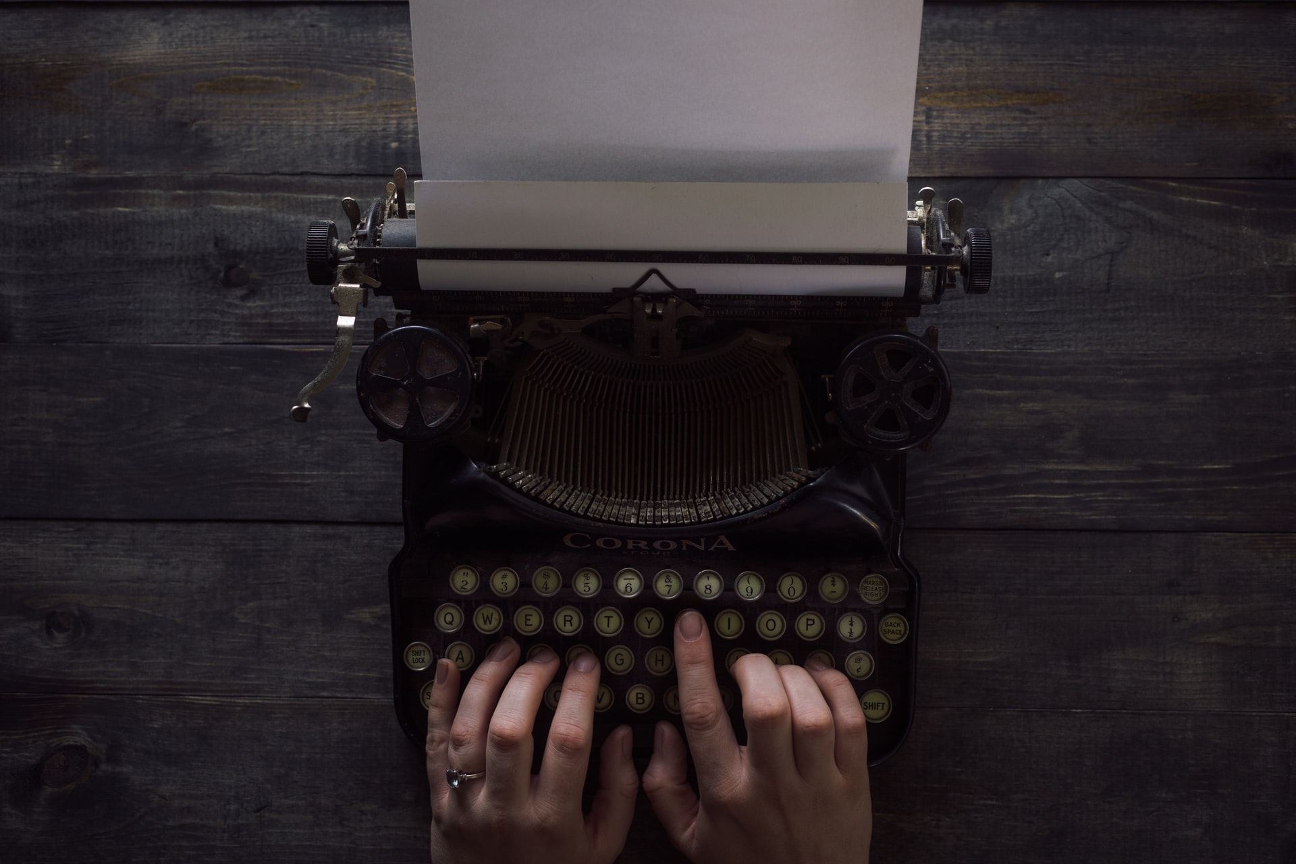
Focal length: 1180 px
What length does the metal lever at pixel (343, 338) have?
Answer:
2.8 inches
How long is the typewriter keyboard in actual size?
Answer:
9.3 inches
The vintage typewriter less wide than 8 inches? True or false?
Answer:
false
